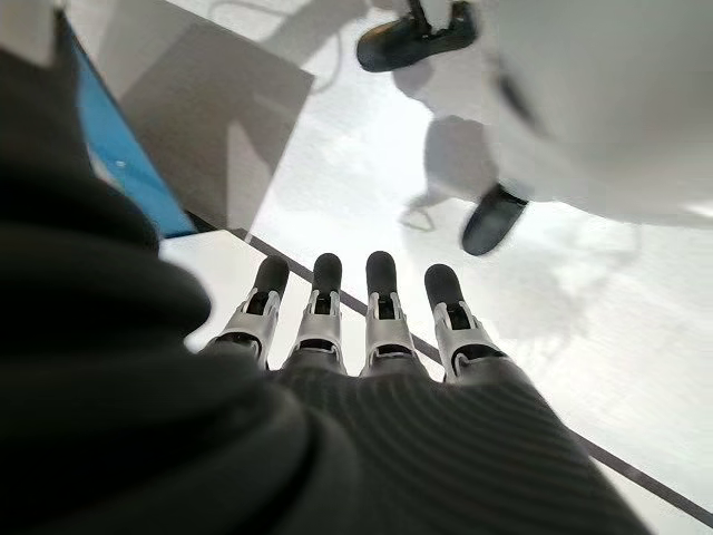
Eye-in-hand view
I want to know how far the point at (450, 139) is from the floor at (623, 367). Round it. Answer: Somewhere around 40 cm.
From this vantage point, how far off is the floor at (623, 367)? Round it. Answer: Somewhere near 46 cm.
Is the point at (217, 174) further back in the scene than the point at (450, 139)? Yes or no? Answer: Yes.
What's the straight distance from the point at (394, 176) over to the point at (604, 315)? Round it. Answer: 36 cm
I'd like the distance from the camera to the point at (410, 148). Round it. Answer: Looks like 51 cm.
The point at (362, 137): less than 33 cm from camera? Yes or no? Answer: No.
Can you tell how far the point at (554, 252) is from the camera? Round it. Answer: It's roughly 47 cm from the lens.
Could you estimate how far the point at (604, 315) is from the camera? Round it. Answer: It's roughly 46 cm from the lens.
